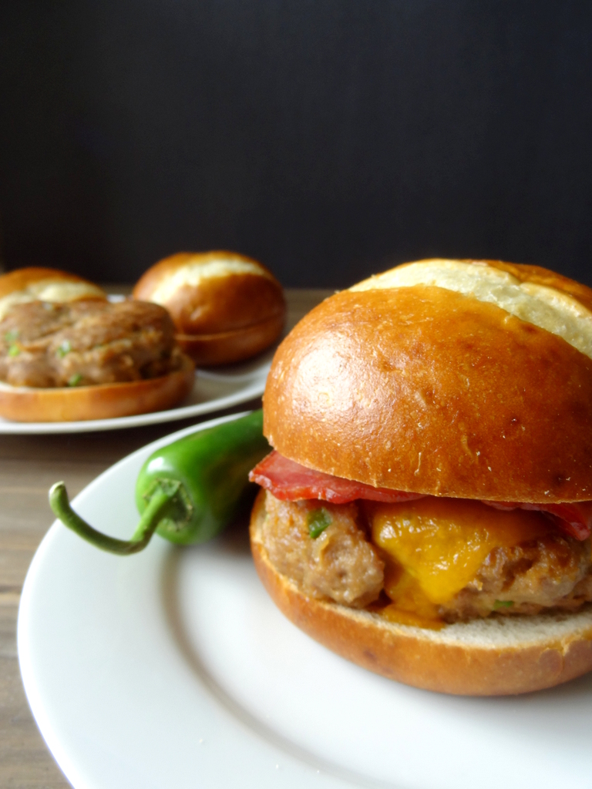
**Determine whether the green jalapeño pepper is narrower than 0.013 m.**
No.

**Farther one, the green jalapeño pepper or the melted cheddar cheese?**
The green jalapeño pepper.

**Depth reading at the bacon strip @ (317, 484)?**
0.246 m.

